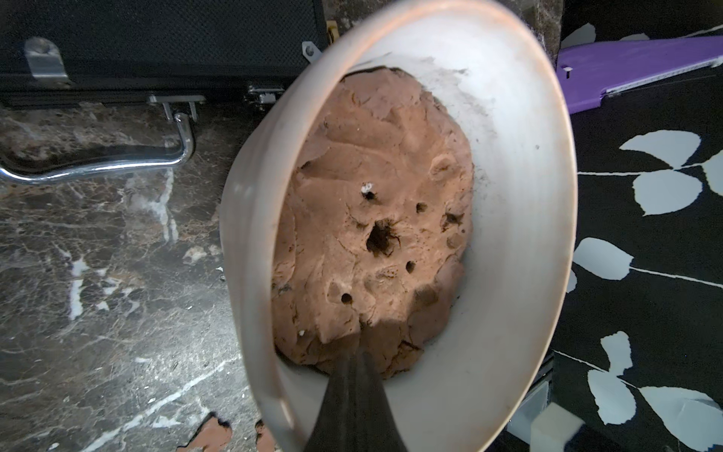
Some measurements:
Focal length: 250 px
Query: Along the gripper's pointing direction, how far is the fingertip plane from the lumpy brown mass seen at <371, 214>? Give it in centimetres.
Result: 4.7 cm
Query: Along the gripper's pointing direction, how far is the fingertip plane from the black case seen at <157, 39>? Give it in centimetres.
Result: 9.9 cm
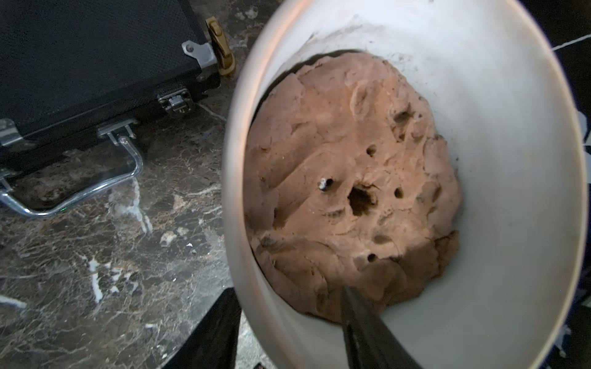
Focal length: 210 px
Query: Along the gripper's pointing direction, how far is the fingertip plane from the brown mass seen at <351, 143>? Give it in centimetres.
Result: 6.2 cm
